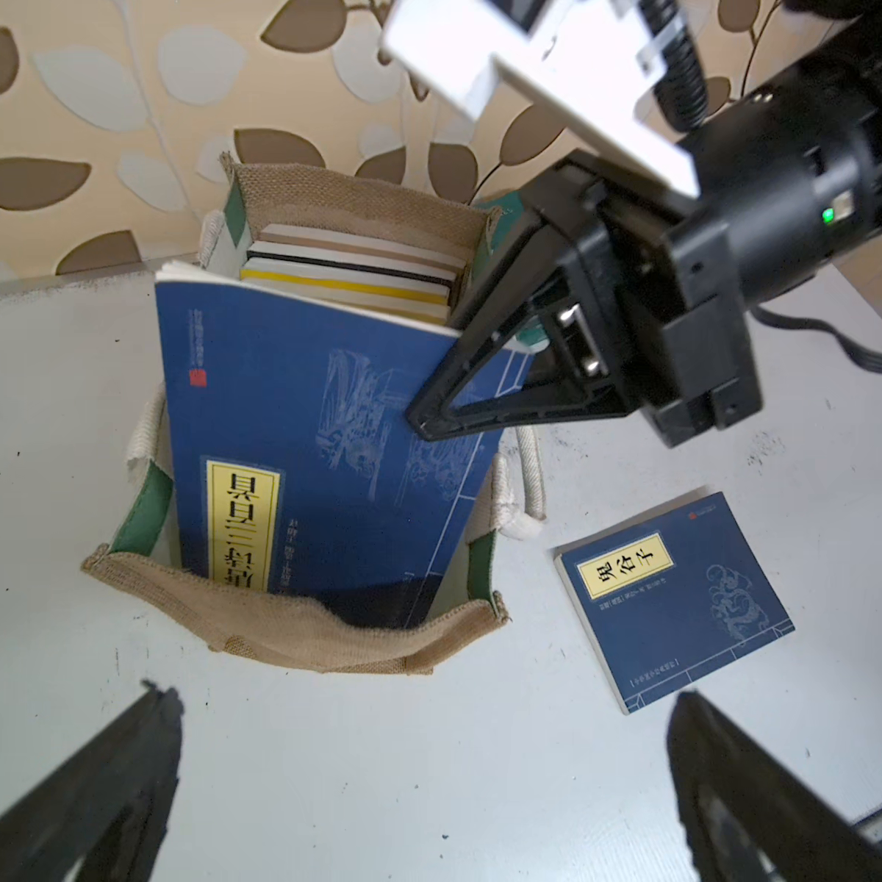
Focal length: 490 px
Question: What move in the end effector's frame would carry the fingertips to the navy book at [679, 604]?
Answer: 0.233 metres right, 0.240 metres down, 0.274 metres forward

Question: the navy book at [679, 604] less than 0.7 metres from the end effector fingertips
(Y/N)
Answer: Y

